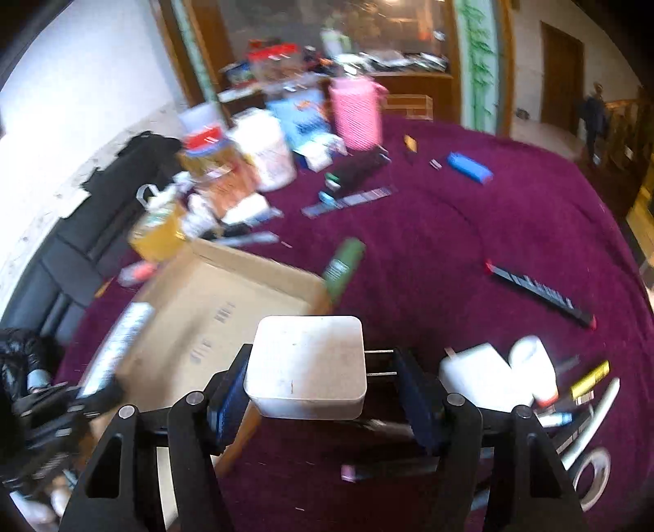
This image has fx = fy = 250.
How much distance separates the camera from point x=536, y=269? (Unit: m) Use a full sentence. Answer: Along the camera's viewing axis, point x=536, y=269 is 0.201m out.
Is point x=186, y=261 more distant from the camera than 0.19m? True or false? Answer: true
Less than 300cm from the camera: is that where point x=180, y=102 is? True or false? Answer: true
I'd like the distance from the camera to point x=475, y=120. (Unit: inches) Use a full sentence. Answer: The distance from the camera to point x=475, y=120 is 34.8in.
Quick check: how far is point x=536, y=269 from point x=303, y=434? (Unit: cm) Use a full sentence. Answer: The 3D distance between point x=536, y=269 and point x=303, y=434 comes to 28.1cm.
